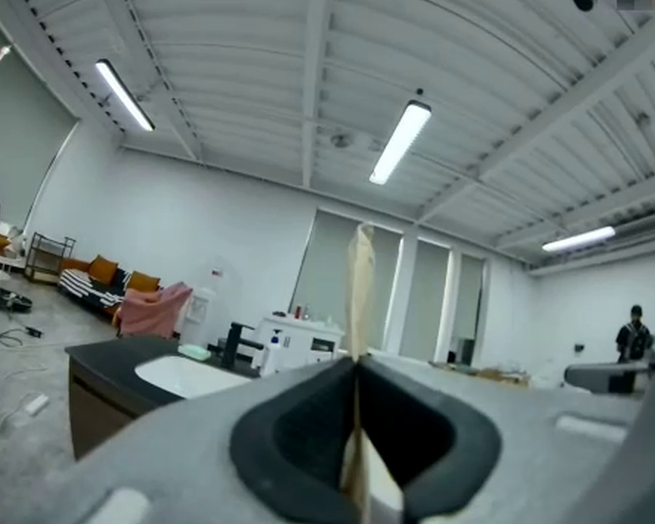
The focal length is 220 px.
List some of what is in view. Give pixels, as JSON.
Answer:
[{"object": "tube", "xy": [356, 317]}]

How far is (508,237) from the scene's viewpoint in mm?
3112

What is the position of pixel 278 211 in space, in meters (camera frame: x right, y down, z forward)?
(-0.749, -0.772, 3.320)

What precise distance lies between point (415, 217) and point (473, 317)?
2152 millimetres

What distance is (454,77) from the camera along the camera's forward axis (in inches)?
46.37

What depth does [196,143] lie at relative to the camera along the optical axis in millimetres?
2829

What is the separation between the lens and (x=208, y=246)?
3070 mm

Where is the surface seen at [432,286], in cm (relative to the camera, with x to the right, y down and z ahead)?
(174.7, 42.5, 348.3)

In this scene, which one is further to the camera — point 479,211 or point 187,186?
point 187,186

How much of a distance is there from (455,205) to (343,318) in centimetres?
235.4

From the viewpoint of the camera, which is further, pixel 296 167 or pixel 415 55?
pixel 296 167

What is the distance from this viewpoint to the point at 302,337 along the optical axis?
2550mm

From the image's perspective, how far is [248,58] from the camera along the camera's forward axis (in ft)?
4.704

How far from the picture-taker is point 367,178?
289.4 centimetres

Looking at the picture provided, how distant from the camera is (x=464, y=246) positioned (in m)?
3.606

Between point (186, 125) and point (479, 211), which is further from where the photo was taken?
point (479, 211)

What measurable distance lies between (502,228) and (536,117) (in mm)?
2355

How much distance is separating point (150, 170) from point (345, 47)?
11.996ft
